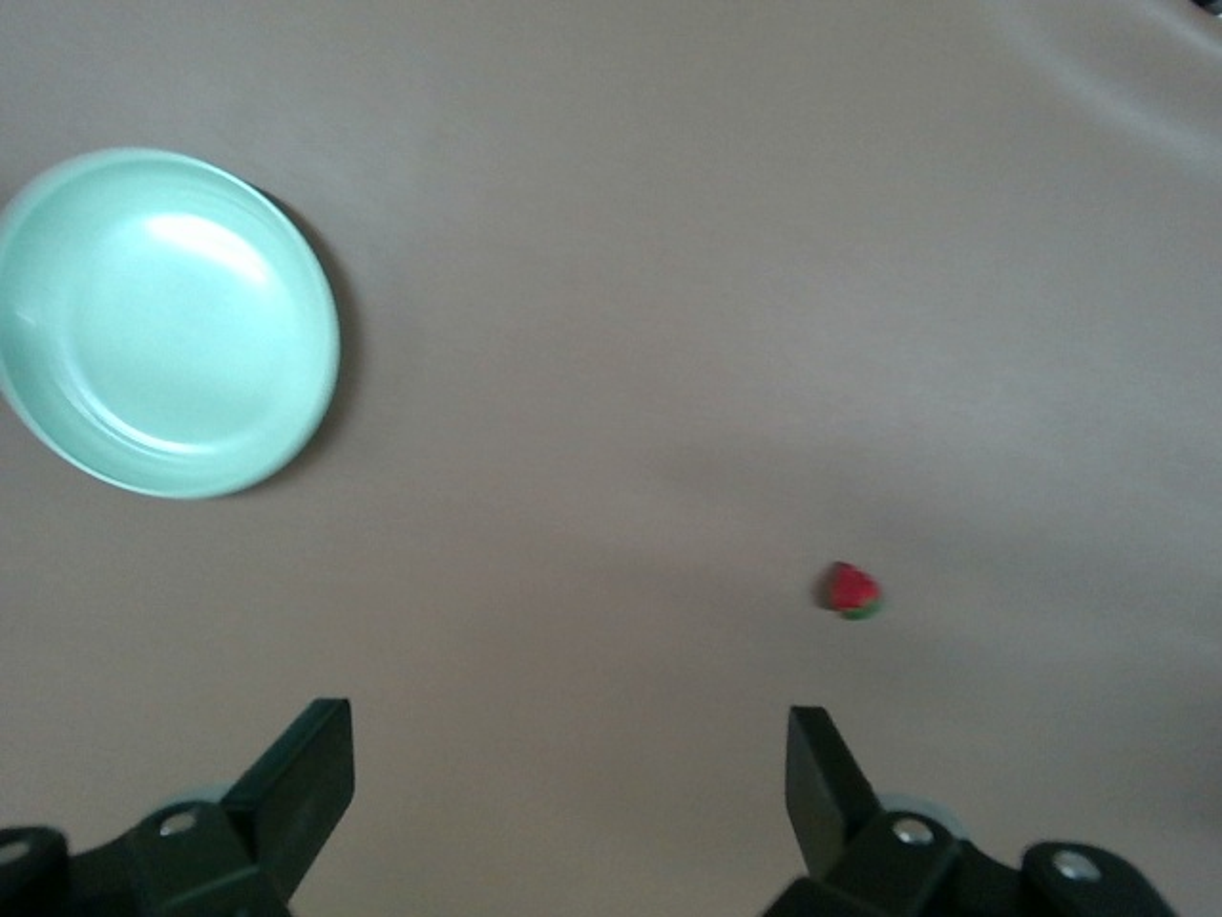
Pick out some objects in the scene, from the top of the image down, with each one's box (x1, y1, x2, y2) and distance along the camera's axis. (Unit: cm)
mint green plate: [0, 149, 338, 499], 44.6 cm
red strawberry: [823, 562, 882, 621], 48.9 cm

